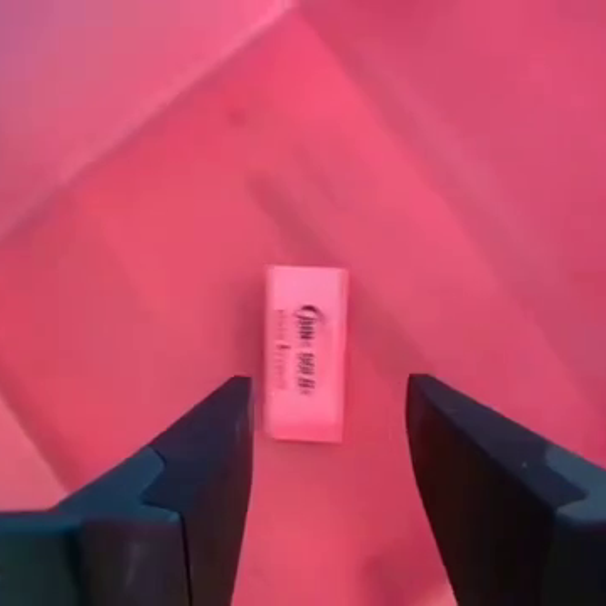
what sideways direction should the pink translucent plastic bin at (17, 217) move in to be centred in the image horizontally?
right
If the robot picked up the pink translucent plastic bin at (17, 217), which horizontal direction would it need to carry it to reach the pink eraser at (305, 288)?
right
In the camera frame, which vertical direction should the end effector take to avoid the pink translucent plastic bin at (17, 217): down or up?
down
